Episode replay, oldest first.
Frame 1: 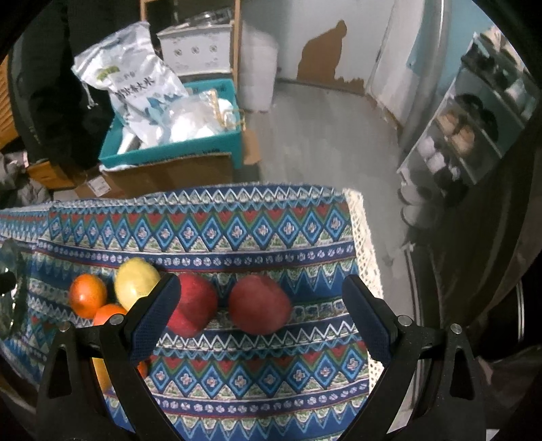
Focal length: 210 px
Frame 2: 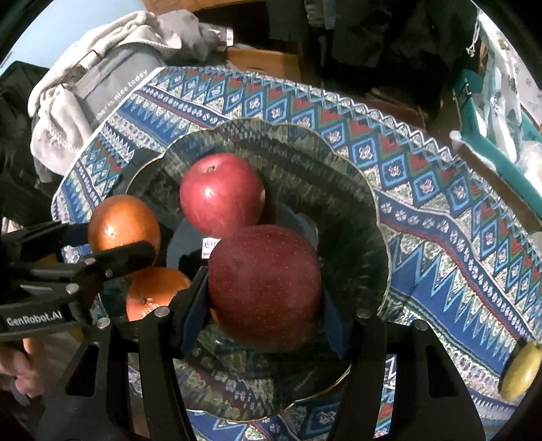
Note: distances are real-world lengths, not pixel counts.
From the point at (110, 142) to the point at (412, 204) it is 457 millimeters.
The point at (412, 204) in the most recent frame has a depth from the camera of 149 millimeters.
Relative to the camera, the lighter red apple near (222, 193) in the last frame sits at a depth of 144 millimeters.
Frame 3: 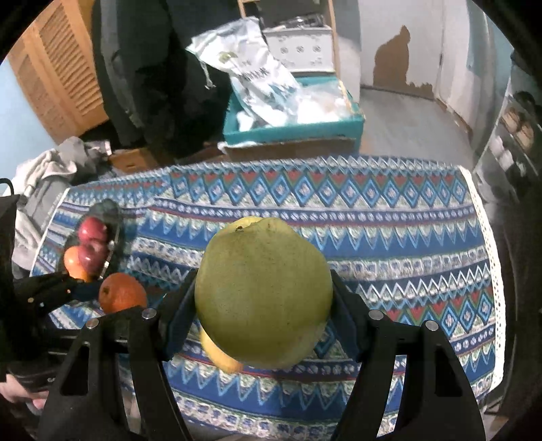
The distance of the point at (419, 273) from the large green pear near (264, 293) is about 260 millimeters.
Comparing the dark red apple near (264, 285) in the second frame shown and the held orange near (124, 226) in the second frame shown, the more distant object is the held orange.
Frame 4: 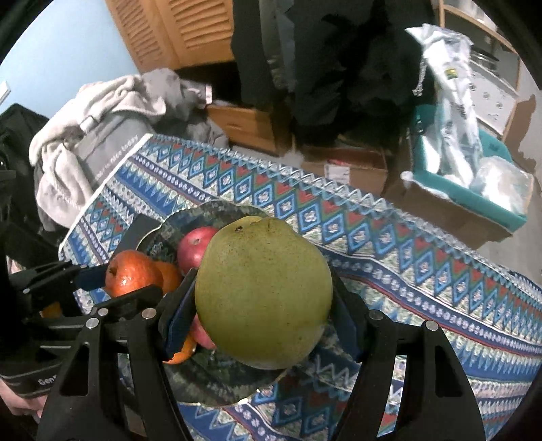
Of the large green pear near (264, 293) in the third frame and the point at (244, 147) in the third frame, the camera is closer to the large green pear near (264, 293) in the third frame.
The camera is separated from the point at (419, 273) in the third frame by 217 millimeters.
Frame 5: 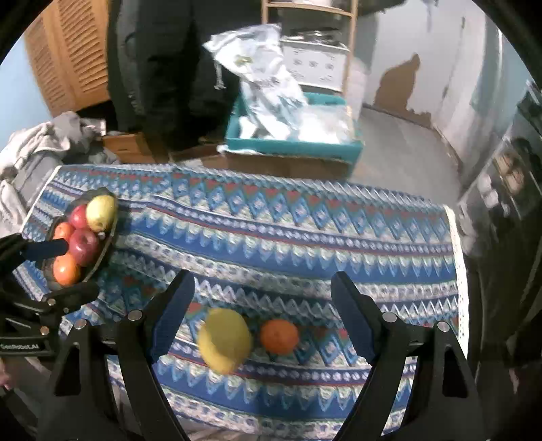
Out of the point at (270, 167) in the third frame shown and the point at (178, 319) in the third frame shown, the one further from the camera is the point at (270, 167) in the third frame shown.
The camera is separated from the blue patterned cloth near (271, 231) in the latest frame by 328 millimeters.
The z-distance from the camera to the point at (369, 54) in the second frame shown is 270 millimeters.
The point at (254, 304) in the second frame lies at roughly 88 millimeters from the camera.
